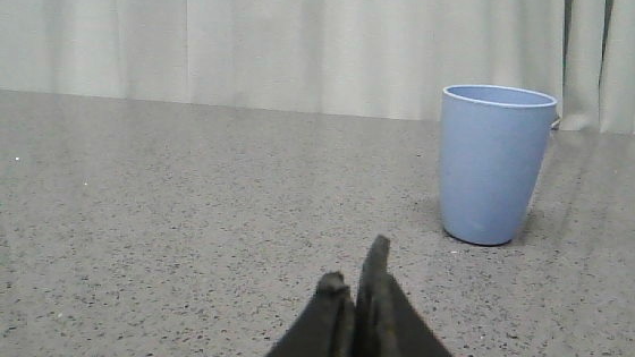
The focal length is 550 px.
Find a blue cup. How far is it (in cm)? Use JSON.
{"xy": [494, 127], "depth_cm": 36.0}
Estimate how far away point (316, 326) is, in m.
0.10
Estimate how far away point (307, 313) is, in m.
0.10
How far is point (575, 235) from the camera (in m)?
0.44
